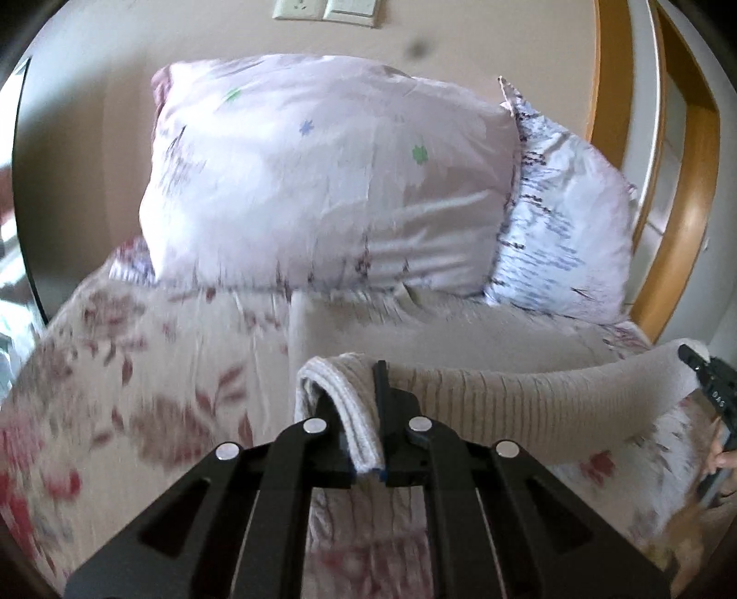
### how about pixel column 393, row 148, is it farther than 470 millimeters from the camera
no

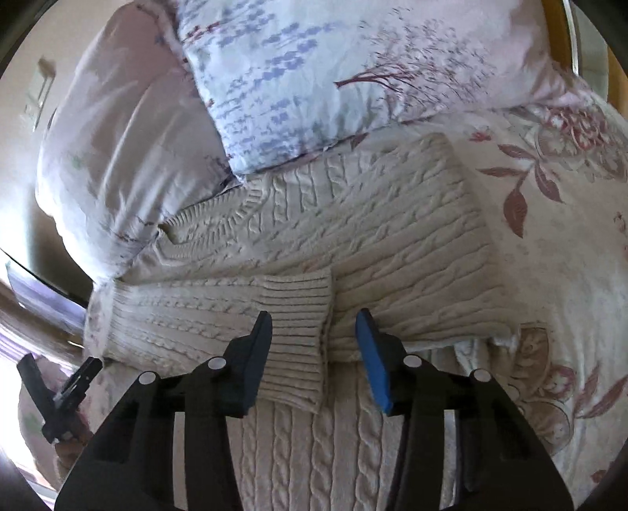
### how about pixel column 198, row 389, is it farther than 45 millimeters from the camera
yes

